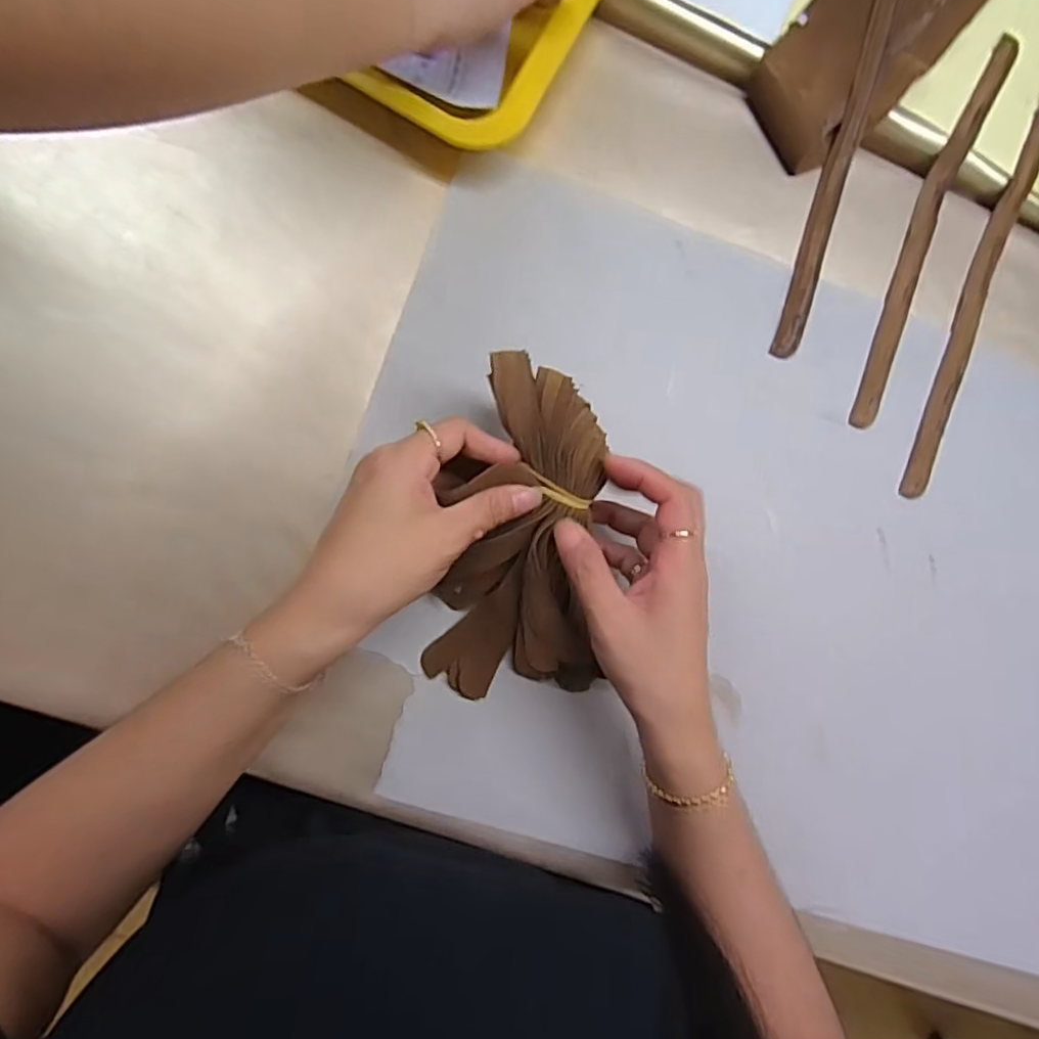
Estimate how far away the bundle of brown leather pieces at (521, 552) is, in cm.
35.7
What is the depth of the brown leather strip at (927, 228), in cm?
45.5
